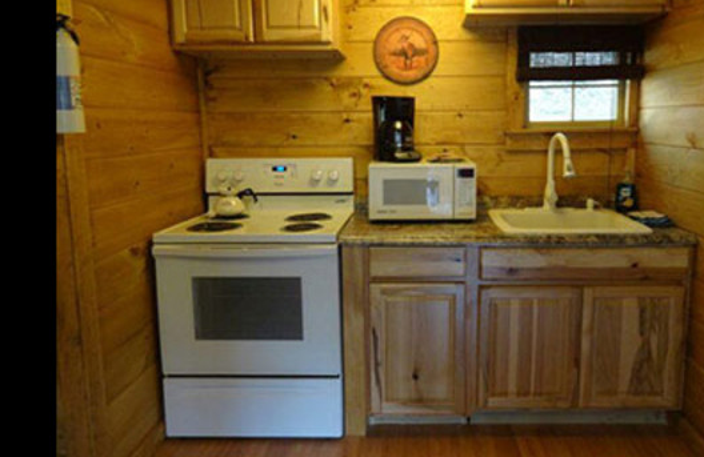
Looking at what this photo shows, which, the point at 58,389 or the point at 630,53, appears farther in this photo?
the point at 630,53

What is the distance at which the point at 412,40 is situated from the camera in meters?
2.24

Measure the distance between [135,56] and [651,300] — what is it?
7.41 feet

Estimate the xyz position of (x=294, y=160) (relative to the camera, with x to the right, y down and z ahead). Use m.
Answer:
(-0.29, -0.35, 2.39)

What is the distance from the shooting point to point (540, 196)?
2.29 meters

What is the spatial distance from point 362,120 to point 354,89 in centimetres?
16

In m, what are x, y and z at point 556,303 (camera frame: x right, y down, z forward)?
(0.84, 0.31, 1.80)

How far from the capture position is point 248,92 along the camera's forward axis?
2.41m

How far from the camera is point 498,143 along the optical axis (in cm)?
229

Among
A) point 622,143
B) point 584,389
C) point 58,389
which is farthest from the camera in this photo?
point 622,143

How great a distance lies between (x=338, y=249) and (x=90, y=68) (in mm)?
1045

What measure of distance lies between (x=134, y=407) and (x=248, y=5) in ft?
5.60

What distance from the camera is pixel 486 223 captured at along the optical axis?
2021mm

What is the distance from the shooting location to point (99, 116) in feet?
5.36

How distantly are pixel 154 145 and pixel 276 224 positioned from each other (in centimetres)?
59

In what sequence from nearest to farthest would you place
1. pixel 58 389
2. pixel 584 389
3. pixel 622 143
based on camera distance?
1. pixel 58 389
2. pixel 584 389
3. pixel 622 143

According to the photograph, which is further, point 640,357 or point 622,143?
point 622,143

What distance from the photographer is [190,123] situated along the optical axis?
2.32 m

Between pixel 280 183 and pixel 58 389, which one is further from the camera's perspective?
pixel 280 183

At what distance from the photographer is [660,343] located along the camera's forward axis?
5.80 ft

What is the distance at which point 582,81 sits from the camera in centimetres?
218

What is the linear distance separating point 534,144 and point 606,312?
923mm

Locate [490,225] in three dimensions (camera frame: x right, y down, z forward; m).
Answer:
(0.61, -0.01, 1.97)
